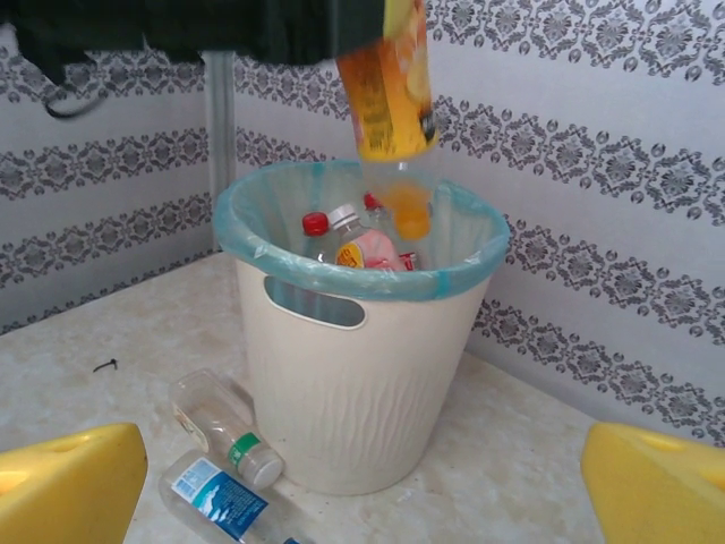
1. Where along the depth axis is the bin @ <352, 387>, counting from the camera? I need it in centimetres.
around 38.5 centimetres
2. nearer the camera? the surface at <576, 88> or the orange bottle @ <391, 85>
the orange bottle @ <391, 85>
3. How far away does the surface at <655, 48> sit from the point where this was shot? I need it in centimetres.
around 46.4 centimetres
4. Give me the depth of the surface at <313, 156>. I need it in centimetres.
around 79.1 centimetres
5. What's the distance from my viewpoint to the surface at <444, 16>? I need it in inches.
around 22.7 inches
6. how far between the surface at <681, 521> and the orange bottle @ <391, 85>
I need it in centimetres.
around 28.0 centimetres
